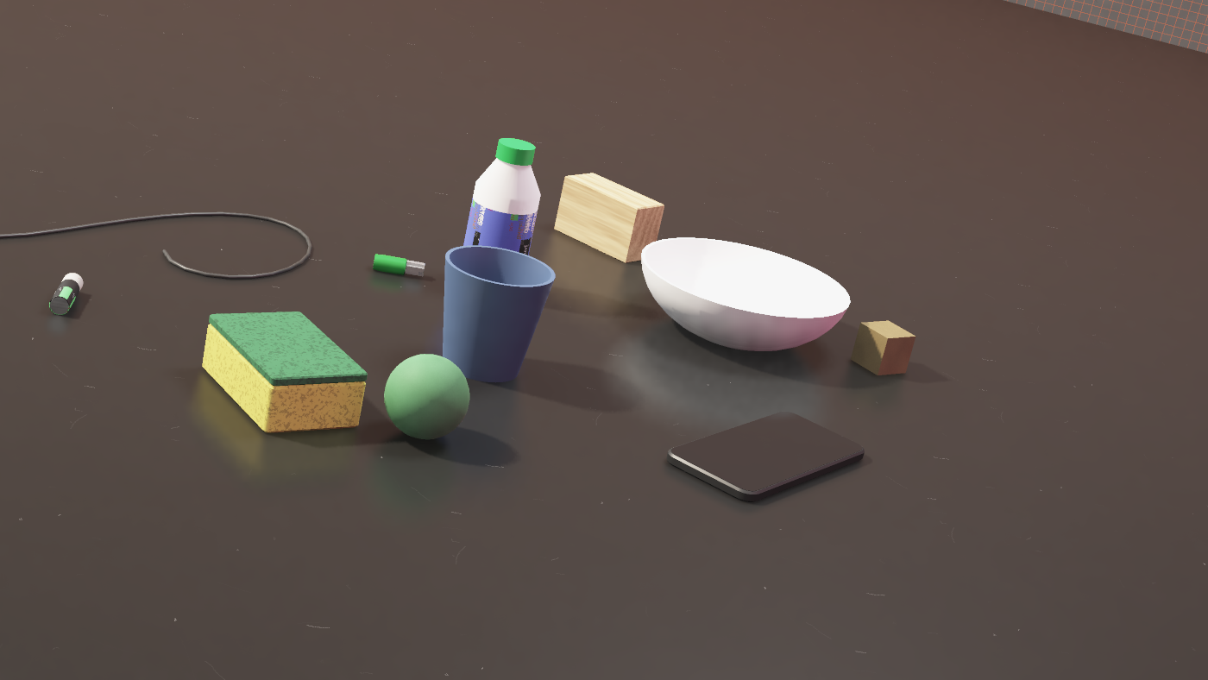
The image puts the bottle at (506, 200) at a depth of 1.57 metres.
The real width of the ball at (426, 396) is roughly 0.06 metres.
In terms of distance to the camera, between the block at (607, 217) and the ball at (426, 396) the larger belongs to the block.
